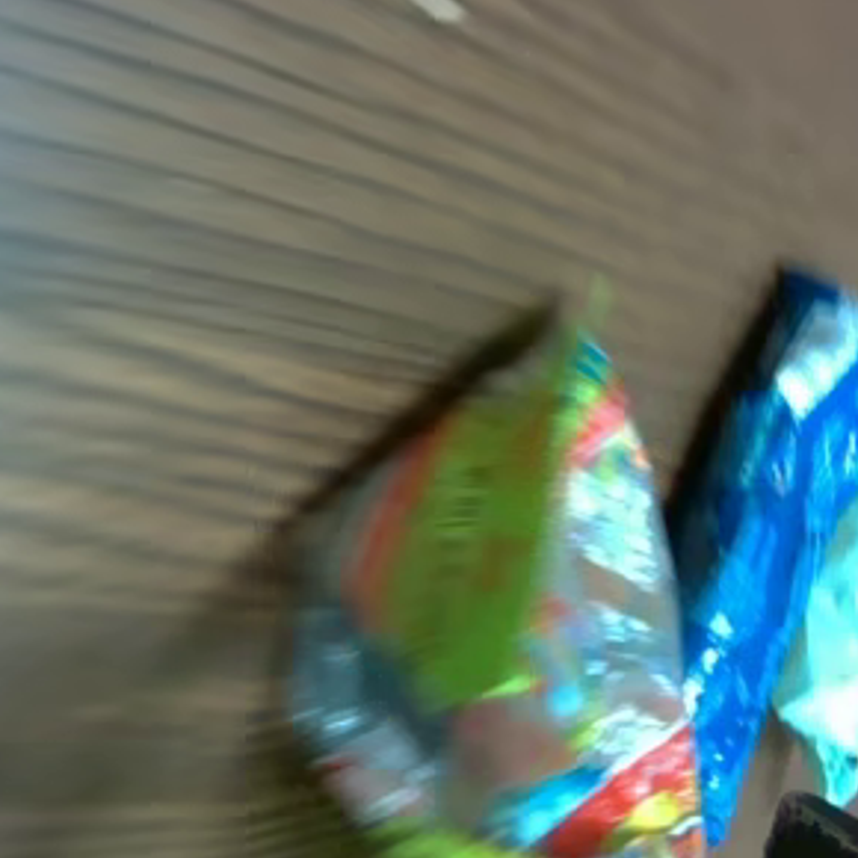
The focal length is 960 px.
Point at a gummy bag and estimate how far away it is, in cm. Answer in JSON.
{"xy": [489, 664], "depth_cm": 17.6}
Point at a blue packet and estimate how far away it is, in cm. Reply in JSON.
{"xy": [823, 406], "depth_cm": 29.4}
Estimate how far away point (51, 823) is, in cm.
17.4
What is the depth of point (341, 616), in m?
0.197
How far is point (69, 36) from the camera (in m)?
0.162
